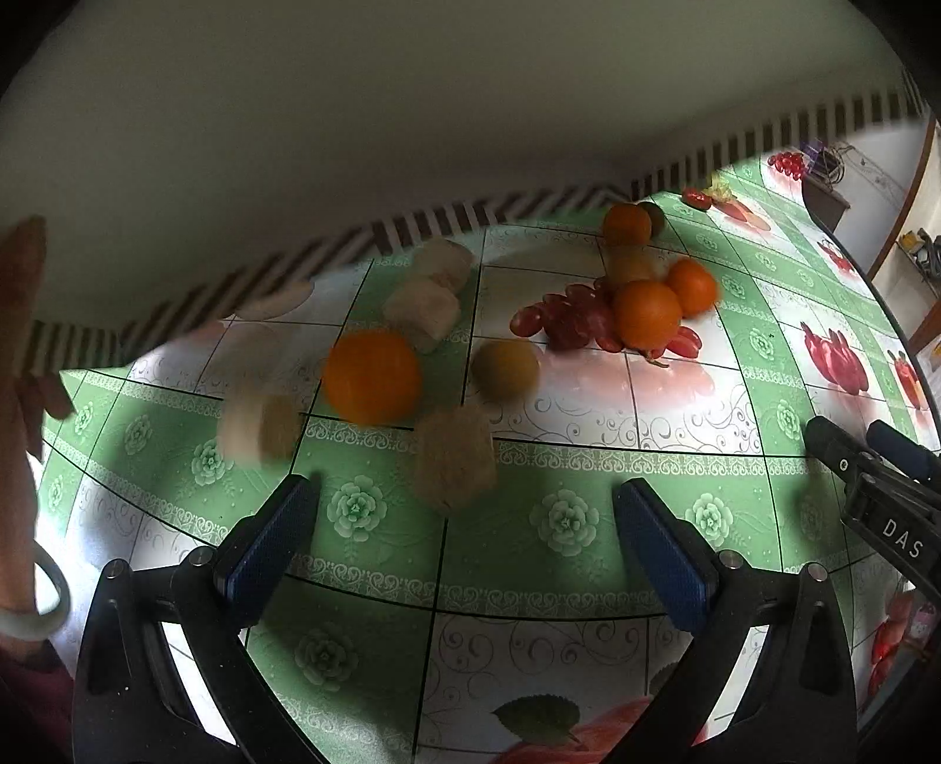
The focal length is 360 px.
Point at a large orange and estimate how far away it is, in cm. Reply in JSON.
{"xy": [370, 378], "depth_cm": 11.1}
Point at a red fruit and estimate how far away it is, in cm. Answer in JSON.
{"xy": [527, 319], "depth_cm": 15.9}
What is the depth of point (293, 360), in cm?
14.6
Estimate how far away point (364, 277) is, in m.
0.18
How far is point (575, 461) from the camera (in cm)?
12.1
